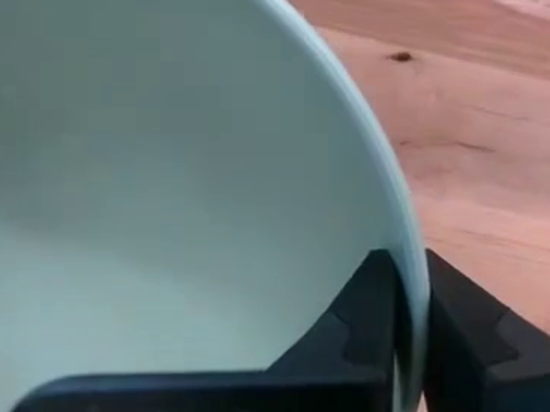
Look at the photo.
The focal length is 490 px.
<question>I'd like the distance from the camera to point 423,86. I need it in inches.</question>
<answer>The camera is 5.7 in from point 423,86.</answer>
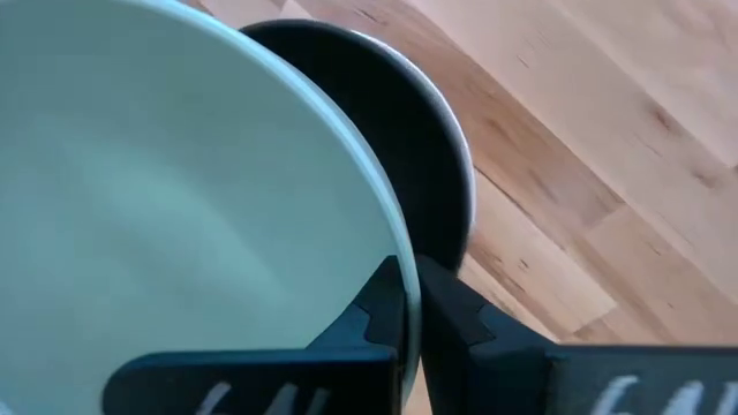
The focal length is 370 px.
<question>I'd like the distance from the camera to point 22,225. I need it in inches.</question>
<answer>The camera is 4.9 in from point 22,225.</answer>
